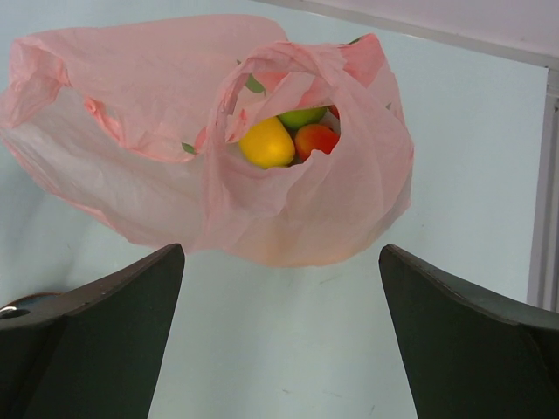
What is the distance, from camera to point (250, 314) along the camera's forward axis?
0.418 metres

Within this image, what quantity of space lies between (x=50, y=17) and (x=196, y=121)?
1.416 feet

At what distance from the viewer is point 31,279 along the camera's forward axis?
1.418 ft

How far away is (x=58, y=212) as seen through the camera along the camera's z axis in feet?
1.492

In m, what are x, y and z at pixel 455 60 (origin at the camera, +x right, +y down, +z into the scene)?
(0.273, -0.226, 0.514)

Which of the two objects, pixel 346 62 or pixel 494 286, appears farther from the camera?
pixel 494 286

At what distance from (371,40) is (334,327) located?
0.318 metres

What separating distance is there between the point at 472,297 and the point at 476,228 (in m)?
0.419

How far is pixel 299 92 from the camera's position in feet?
1.066

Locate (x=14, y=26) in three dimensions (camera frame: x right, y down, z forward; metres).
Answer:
(-0.420, -0.287, 0.538)

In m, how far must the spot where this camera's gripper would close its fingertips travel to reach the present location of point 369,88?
0.175

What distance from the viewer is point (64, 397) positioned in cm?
7.1

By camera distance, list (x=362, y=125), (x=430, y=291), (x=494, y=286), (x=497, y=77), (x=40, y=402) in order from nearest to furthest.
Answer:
(x=40, y=402) < (x=430, y=291) < (x=362, y=125) < (x=494, y=286) < (x=497, y=77)

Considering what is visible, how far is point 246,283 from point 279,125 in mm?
205

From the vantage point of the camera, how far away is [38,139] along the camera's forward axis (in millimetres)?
262

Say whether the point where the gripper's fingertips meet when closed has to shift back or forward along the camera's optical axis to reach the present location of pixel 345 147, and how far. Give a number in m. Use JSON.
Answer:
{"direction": "forward", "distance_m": 0.075}

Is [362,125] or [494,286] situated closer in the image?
[362,125]

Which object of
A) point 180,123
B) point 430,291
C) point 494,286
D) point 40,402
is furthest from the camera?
point 494,286

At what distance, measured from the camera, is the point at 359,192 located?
10.69 inches

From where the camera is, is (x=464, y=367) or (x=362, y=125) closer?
(x=464, y=367)

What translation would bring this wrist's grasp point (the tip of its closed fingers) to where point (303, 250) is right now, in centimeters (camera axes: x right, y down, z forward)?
(2.7, 2.9, 20.5)

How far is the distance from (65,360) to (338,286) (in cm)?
38.1

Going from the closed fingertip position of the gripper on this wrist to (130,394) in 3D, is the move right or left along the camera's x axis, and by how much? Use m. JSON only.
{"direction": "left", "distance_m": 0.042}

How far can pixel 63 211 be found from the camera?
455mm

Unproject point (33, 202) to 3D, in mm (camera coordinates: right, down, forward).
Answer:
(-335, -6, 459)

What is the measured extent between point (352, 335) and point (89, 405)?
0.374 meters

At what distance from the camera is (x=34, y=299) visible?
0.418 m
